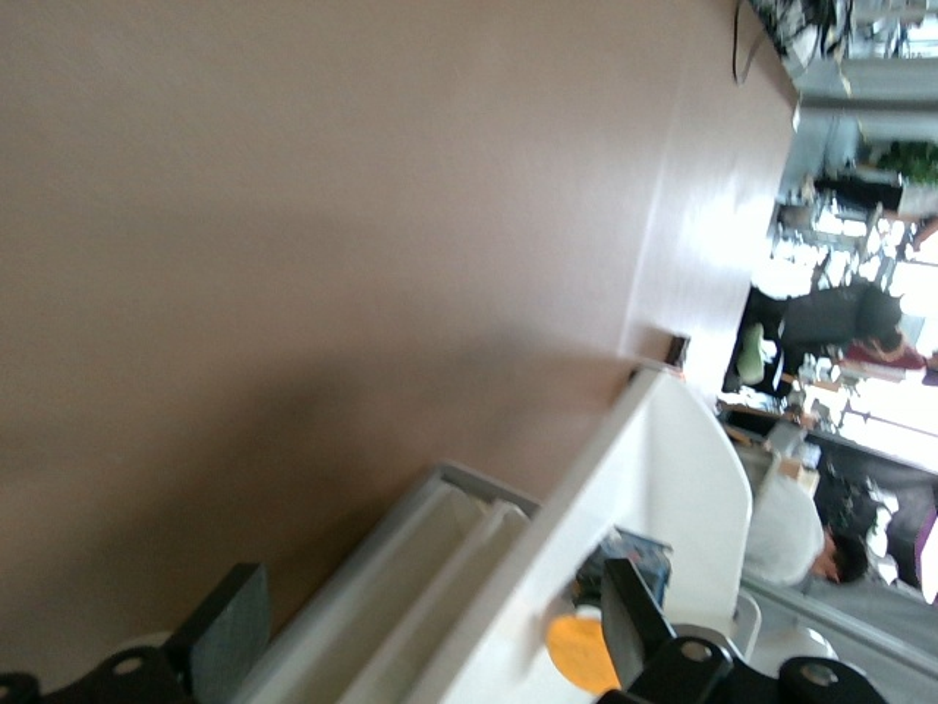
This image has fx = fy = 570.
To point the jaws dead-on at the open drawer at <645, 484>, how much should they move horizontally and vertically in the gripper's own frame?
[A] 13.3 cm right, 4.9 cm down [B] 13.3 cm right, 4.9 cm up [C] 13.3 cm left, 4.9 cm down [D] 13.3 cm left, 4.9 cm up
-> [A]
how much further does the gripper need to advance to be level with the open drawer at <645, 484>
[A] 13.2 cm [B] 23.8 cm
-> [B]
